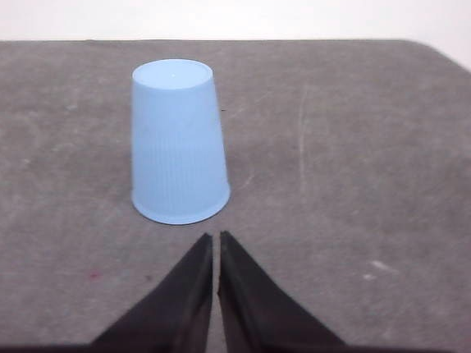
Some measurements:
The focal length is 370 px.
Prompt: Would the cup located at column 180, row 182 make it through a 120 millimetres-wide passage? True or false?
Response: true

